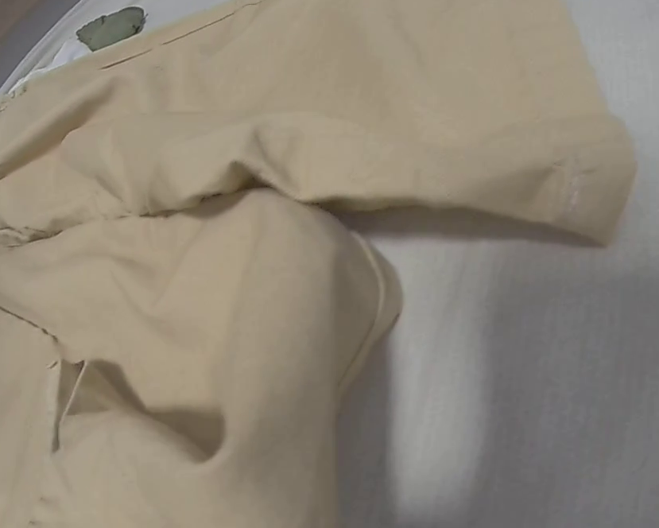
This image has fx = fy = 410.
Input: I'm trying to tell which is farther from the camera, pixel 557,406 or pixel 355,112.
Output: pixel 355,112
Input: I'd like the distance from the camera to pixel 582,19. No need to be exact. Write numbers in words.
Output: one hundred forty-seven millimetres
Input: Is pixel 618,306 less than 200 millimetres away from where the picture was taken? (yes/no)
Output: yes
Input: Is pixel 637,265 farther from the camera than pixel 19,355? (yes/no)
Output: no
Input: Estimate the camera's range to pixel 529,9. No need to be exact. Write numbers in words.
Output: one hundred sixty millimetres
